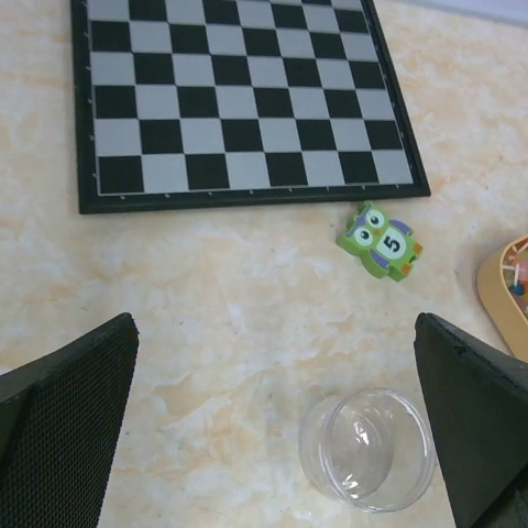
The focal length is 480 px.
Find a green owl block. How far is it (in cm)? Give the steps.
Pixel: (376, 239)
Edges: (349, 222), (411, 265)
Size in the image = √((411 - 349)² + (265 - 222)²) = 75 px
Actual size ≈ 6.8 cm
Distance from the camera = focal length × actual size / size in the image = 480 × 6.8 / 75 = 43.5 cm
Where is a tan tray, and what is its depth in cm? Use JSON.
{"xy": [513, 325], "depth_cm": 41.9}
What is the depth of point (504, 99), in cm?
55.4
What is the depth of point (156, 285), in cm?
38.6
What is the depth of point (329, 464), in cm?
33.6
